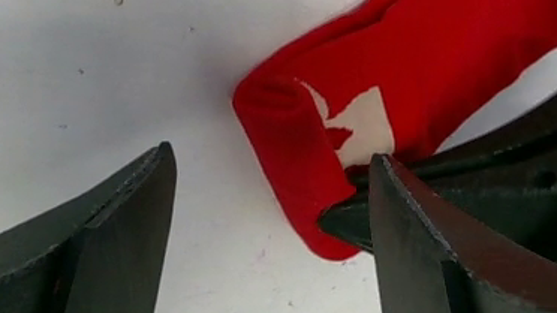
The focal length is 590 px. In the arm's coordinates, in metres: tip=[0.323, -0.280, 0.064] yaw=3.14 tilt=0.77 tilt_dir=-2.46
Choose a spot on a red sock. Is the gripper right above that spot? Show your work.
Red sock: pixel (391, 75)
Spot straight below the gripper: (178, 93)
Gap right in the picture ≈ 0.087 m
Gap up in the picture ≈ -0.011 m (as if seen from straight overhead; perspective puts the point's pixel above the landing spot)
Picture right, in the arm's axes = (cos(yaw), sin(yaw)) = (cos(3.14), sin(3.14)) = (-1.000, 0.002)
Picture up, in the arm's axes = (-sin(yaw), cos(yaw)) = (-0.002, -1.000)
Move = gap right × picture right + gap up × picture up = 0.087 × (-1.000, 0.002) + (-0.011) × (-0.002, -1.000) = (-0.087, 0.011) m
Target = tip + move = (0.323, -0.280) + (-0.087, 0.011) = (0.236, -0.269) m
Length of the move = √((-0.087)² + 0.011²) = 0.088 m
Lined up (within 0.02 m)? 0.088 ≥ 0.02, so no
